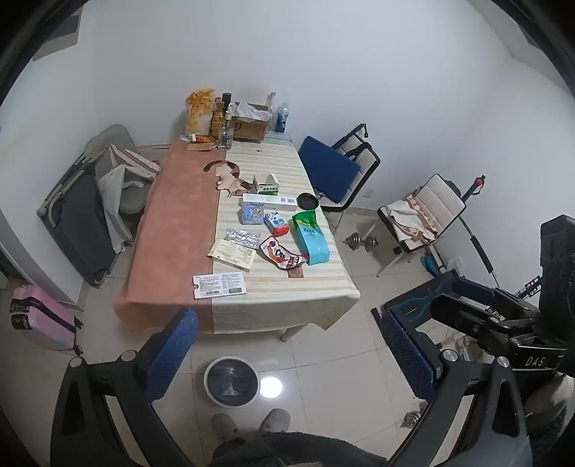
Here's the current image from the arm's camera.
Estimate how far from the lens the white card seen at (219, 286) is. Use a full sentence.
The white card seen at (219, 286) appears at a camera distance of 23.7 in.
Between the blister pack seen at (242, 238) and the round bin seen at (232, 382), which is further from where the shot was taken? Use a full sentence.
Between the round bin seen at (232, 382) and the blister pack seen at (242, 238), the greater distance from the camera belongs to the round bin.
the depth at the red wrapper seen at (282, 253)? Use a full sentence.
In camera coordinates, the red wrapper seen at (282, 253) has a depth of 28.5 in.
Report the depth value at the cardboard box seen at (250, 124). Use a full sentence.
The range from the camera to the cardboard box seen at (250, 124) is 41.6 in.
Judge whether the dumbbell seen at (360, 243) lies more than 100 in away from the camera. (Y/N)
N
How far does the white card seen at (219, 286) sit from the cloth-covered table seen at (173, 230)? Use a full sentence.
A straight line from the cloth-covered table seen at (173, 230) to the white card seen at (219, 286) would be 10.9 in long.
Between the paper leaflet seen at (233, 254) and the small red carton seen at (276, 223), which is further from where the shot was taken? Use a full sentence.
Checking the small red carton seen at (276, 223) against the paper leaflet seen at (233, 254), the farther from the camera turns out to be the small red carton.
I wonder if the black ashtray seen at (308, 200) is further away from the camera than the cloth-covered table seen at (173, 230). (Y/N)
Y
